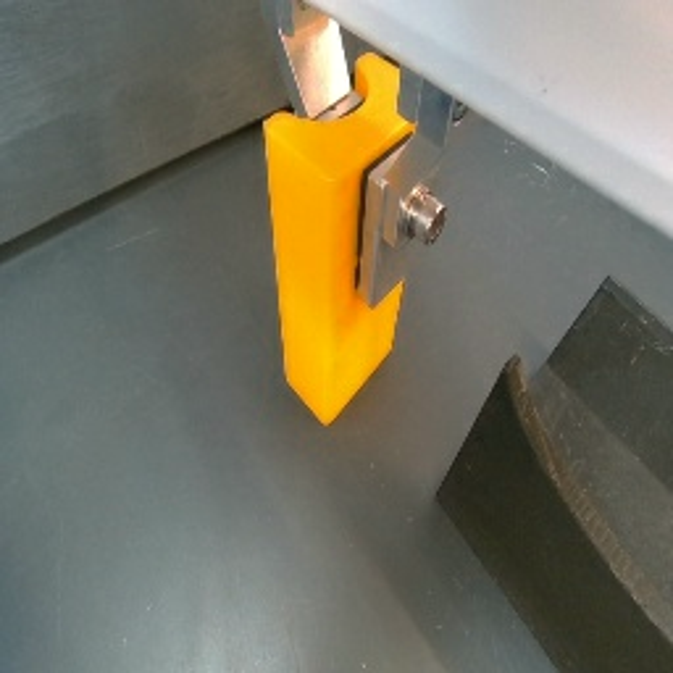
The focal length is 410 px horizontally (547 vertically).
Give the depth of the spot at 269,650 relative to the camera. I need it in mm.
146 millimetres

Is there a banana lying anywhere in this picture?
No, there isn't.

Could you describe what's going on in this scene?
A bright block with a curved notch in its top is held near metal parts above a smooth grey surface. A dark, curved-edged object sits at the lower right, and a pale panel crosses the upper right corner. A grey metallic wall or panel runs along the upper left.

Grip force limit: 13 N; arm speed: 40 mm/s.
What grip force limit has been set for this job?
The grip force limit is 13 N.

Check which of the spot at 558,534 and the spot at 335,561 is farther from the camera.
The spot at 335,561

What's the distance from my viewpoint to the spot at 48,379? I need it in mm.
191 millimetres

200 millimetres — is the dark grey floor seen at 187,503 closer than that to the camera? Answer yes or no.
Yes

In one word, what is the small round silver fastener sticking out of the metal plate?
Bolt

